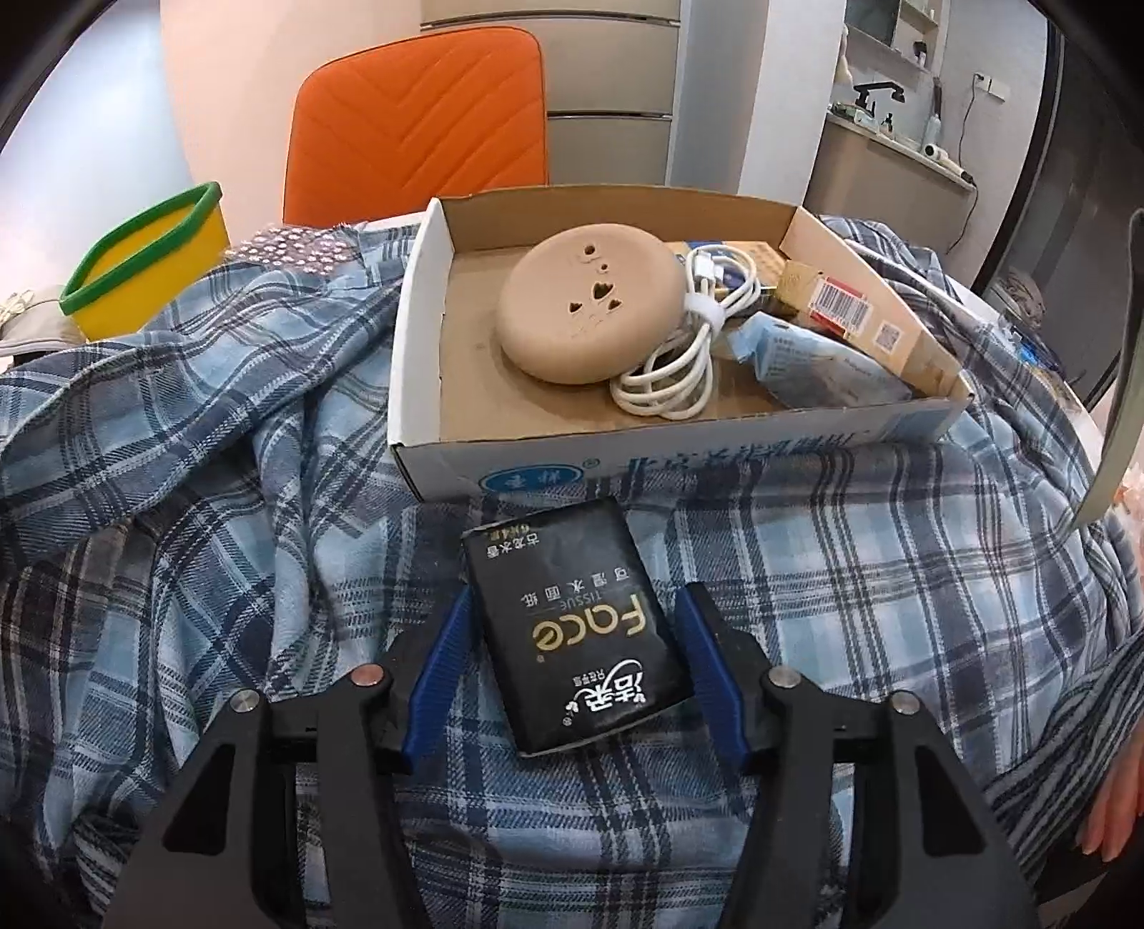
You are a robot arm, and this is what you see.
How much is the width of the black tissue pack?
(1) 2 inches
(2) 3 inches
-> 1
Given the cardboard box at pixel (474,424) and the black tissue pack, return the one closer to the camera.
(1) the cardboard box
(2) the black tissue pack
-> 2
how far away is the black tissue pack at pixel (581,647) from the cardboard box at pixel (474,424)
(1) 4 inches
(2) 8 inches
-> 1
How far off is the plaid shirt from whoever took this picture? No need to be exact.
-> 5 inches
